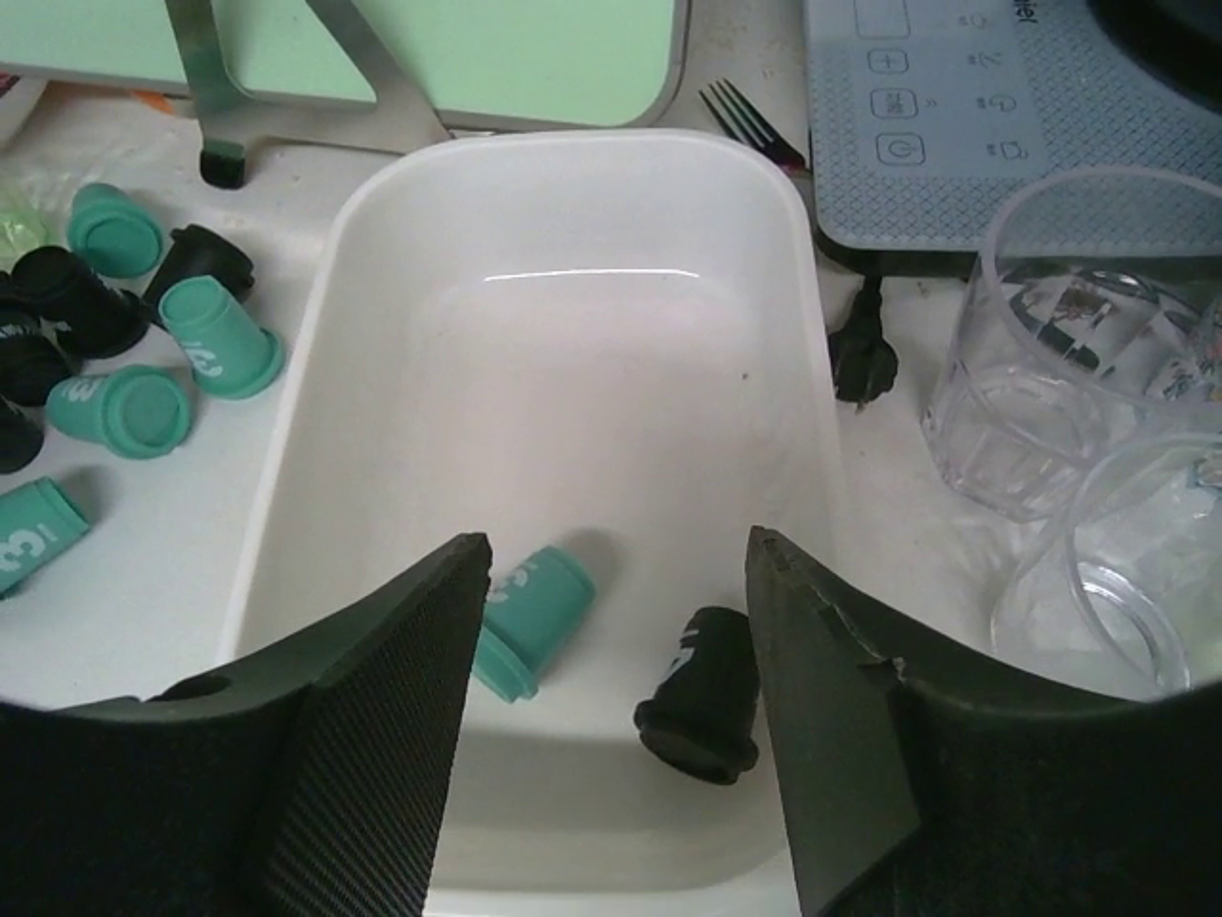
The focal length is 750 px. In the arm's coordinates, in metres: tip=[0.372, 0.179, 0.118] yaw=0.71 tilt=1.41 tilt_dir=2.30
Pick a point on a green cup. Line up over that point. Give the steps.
Green cup: at (134, 409)
Going straight down, the gripper lands at: (632, 686)
Error right in the picture ~ -0.183 m
Error up in the picture ~ 0.098 m
Picture right, in the arm's axes = (cos(yaw), sin(yaw)) = (cos(0.71), sin(0.71)) = (0.758, 0.652)
Picture up, in the arm's axes = (-sin(yaw), cos(yaw)) = (-0.652, 0.758)
Move = error right * picture right + error up * picture up = -0.183 * (0.758, 0.652) + 0.098 * (-0.652, 0.758) = (-0.203, -0.045) m
Goal = tip + move = (0.372, 0.179) + (-0.203, -0.045) = (0.169, 0.134) m
Distance to move = sqrt((-0.203)**2 + (-0.045)**2) = 0.208 m
Lined up before the move (within 0.02 m)? 0.208 >= 0.02, so no
